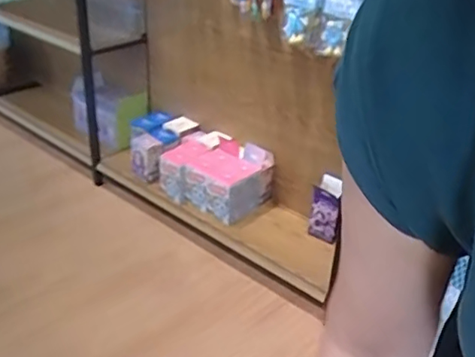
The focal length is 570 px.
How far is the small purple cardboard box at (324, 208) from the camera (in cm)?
195.4
